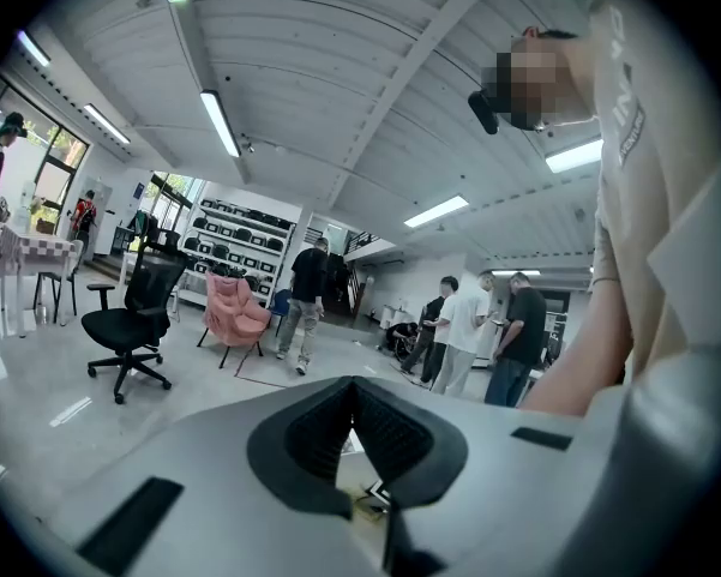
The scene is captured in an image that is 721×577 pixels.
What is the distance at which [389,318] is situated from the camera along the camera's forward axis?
16.921ft

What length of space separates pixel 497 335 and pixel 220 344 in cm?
640.6

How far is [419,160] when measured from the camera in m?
1.934

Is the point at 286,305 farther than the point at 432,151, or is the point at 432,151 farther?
the point at 286,305

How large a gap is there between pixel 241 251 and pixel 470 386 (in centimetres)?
508.5

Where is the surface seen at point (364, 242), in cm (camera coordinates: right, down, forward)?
(10.7, -130.9, 510.3)

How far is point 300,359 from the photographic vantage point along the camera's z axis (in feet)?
6.767

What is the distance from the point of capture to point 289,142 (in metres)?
2.021

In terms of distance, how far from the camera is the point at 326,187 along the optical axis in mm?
3104

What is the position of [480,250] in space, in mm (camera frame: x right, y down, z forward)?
(2746, -877, 3710)

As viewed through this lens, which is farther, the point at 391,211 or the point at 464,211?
the point at 391,211

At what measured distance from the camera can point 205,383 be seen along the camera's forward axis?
1138mm

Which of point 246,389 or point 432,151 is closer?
point 246,389

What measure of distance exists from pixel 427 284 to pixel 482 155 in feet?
11.378

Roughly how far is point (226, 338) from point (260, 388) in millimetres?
615

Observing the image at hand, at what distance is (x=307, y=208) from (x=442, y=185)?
2.664 metres

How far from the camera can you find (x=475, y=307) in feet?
5.883

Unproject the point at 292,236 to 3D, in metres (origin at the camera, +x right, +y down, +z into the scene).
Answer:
(-1.417, -1.081, 3.547)

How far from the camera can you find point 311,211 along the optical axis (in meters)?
3.639

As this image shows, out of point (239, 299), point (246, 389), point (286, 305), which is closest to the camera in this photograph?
point (246, 389)

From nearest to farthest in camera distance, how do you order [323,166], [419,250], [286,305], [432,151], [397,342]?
[432,151], [323,166], [286,305], [397,342], [419,250]

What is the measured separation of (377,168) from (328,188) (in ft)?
3.941

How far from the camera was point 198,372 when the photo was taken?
1.210 metres
